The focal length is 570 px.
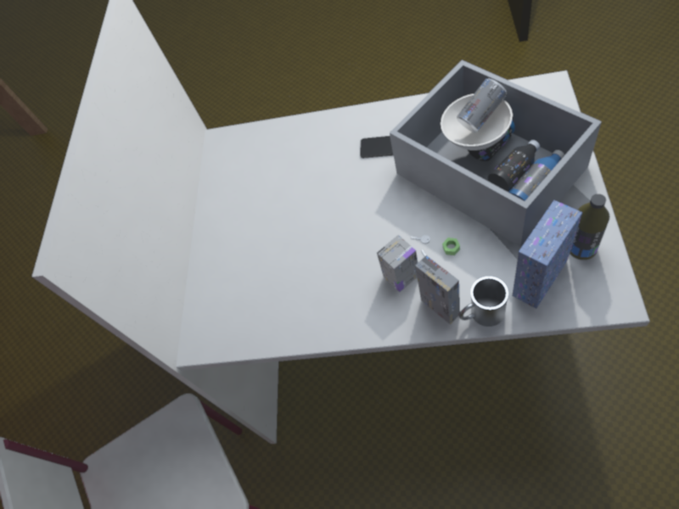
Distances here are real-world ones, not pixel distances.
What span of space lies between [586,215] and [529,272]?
7.18 inches

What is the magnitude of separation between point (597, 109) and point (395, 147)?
5.300 ft

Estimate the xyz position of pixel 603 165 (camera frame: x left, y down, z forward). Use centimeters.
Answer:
(-115.2, -38.8, 247.5)

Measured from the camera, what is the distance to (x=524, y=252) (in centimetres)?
115.5

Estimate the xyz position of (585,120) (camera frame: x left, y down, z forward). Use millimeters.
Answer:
(-583, -317, 1344)

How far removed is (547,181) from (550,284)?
23.6cm

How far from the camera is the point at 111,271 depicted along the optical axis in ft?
3.89

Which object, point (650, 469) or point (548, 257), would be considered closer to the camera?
point (548, 257)

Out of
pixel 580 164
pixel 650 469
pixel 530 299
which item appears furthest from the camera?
pixel 650 469

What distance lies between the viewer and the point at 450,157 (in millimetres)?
1570

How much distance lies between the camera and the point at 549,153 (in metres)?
1.51

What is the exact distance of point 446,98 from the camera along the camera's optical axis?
5.035 ft

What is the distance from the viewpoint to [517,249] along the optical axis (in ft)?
4.57

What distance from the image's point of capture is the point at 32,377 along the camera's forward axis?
8.230 feet

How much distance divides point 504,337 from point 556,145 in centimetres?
53.9

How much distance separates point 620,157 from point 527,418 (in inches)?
48.94

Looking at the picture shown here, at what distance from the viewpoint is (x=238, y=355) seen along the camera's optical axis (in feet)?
4.60

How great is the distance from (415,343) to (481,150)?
0.55 metres

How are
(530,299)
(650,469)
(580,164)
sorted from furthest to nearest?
(650,469), (580,164), (530,299)

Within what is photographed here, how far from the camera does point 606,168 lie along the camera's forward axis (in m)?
2.46

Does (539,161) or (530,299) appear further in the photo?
(539,161)

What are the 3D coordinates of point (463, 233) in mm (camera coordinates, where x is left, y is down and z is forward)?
(-318, -53, 1448)

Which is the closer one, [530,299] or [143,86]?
[530,299]
